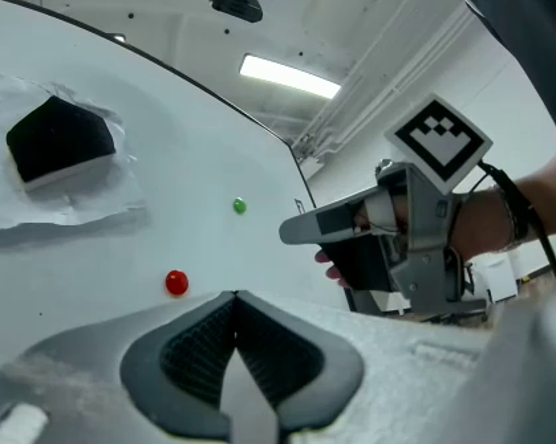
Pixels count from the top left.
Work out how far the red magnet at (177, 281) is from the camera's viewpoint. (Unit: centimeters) 21.0 cm.
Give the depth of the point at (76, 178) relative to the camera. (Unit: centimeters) 14.0 cm.
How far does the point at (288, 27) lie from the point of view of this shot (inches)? 70.0 in.
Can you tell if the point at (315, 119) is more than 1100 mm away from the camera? Yes.
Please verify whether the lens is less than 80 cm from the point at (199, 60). No.
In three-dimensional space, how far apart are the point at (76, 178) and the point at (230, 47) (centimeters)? 264.0 cm.
